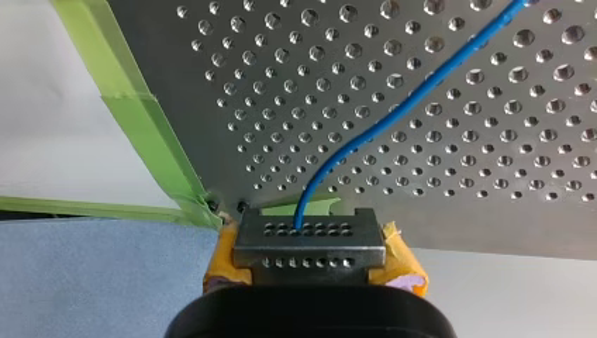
[request] whether pixel (16, 24) is farther from the viewer than pixel (40, 241)
[reply] No.
[request] Depth estimate for pixel (478, 116), please. (in metres) Tell me briefly.
[reply] Roughly 0.239 metres from the viewpoint.
[request] Need depth of pixel (492, 216) from the camera. (in metres) Tell me briefly.
[reply] Close to 0.297 metres.
[request] Pixel (106, 269) — depth? (in metres) Answer in a sentence.
[reply] Pixel (106, 269) sits about 0.503 metres away.
